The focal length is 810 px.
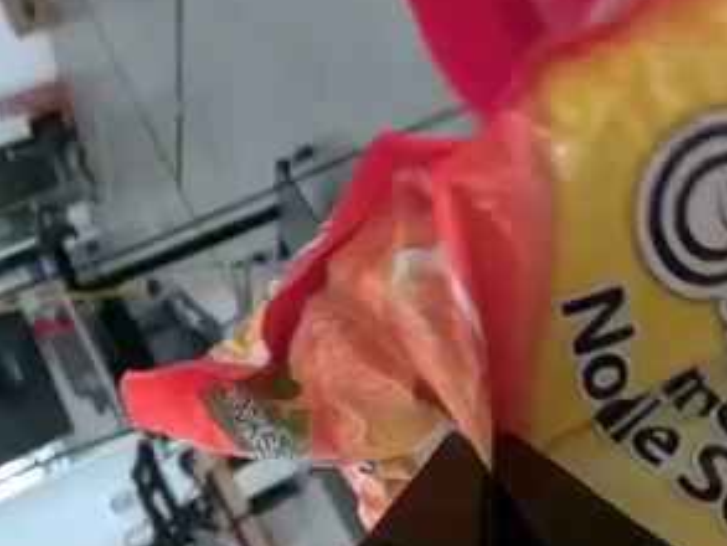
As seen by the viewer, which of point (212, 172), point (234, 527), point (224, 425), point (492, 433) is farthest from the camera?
point (212, 172)

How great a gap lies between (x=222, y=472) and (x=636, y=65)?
2.224 metres

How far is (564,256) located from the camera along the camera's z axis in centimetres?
10.4

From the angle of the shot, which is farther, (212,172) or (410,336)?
(212,172)

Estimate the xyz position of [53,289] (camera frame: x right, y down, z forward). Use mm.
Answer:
(-951, 53, 2513)

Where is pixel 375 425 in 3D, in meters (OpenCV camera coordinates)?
(0.002, 0.022, 0.114)

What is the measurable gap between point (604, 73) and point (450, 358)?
0.136ft

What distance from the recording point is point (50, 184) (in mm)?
5759

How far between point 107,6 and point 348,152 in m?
2.578

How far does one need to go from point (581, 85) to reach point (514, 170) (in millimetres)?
14

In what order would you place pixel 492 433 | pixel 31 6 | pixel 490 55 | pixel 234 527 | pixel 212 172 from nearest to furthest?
pixel 492 433 → pixel 490 55 → pixel 234 527 → pixel 212 172 → pixel 31 6

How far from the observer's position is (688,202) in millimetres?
106

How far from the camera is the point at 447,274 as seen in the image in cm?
10.4

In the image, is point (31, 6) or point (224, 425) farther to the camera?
point (31, 6)

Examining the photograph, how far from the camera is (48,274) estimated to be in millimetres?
2512

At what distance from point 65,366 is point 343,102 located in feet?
3.827

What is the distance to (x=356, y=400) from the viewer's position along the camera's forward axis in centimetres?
11.5

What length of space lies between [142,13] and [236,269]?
1.398 m

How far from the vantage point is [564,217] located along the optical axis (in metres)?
0.103

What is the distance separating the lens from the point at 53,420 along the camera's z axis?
7.967 ft

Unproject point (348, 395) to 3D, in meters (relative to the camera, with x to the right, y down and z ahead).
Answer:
(-0.002, 0.018, 0.116)

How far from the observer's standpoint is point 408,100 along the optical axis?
2095mm

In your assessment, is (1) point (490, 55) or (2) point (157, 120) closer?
(1) point (490, 55)
